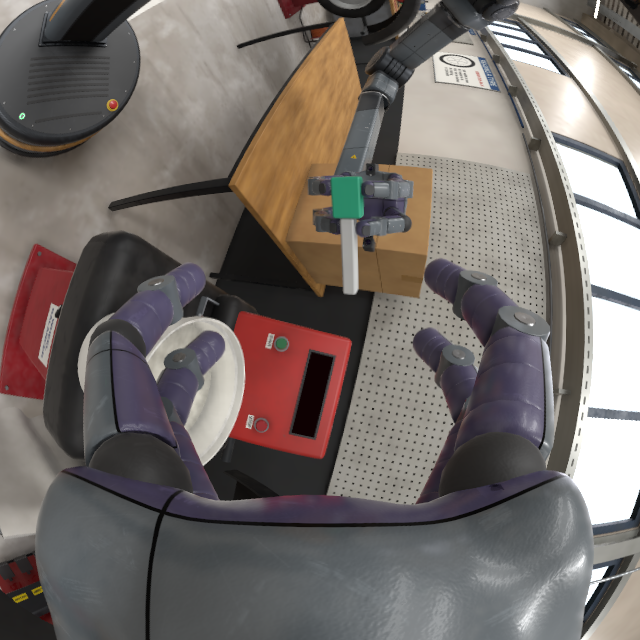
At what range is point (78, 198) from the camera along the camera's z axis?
0.722 m

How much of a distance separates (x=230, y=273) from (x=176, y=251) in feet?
1.362

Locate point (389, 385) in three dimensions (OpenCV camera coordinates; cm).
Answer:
(32.2, 30.4, 123.7)

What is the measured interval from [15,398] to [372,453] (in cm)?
155.0

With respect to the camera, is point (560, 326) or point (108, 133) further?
point (560, 326)

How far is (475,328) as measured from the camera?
0.322 ft

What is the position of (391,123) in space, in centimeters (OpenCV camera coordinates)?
(54.3, -149.3, 169.7)

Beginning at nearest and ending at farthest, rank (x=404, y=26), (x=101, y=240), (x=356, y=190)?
(x=356, y=190), (x=101, y=240), (x=404, y=26)

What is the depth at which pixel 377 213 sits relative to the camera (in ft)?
1.244

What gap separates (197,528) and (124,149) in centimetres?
140.9

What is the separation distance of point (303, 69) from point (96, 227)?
1038mm

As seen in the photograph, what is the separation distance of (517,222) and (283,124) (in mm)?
1352

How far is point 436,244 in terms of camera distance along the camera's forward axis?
1.349m

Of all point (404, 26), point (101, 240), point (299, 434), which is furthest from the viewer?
point (404, 26)

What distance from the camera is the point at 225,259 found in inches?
67.73

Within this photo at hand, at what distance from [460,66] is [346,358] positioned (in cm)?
323.7

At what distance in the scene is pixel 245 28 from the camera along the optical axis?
113.5 centimetres

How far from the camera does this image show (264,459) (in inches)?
51.76

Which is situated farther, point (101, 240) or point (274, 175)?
point (274, 175)

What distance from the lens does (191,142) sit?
1.193 m

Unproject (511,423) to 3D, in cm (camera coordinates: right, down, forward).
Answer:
(3.7, 2.0, 4.2)

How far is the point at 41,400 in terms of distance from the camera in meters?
0.670

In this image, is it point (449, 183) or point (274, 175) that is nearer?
point (274, 175)
